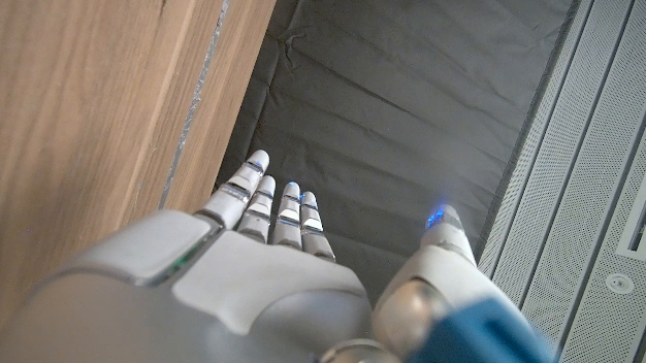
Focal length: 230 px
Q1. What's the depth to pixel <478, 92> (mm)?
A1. 690mm

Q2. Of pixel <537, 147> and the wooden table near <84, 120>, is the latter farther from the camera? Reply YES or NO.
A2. NO

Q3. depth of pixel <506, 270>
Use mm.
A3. 1297mm

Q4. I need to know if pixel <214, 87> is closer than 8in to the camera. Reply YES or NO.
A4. NO

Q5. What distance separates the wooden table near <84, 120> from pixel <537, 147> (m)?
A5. 1.903m

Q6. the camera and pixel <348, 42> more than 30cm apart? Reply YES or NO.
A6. YES

